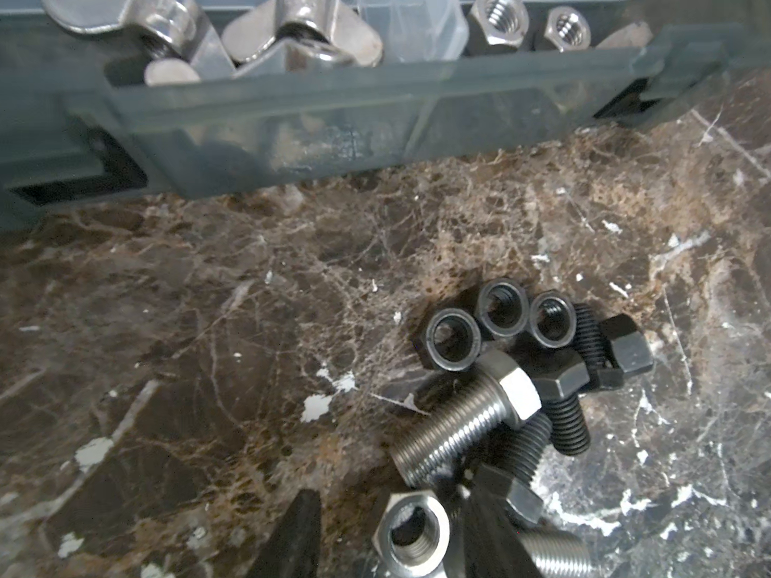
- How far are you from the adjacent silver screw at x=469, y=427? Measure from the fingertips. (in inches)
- The gap between the jaw tips and the adjacent silver screw at x=469, y=427 is about 1.4 inches.
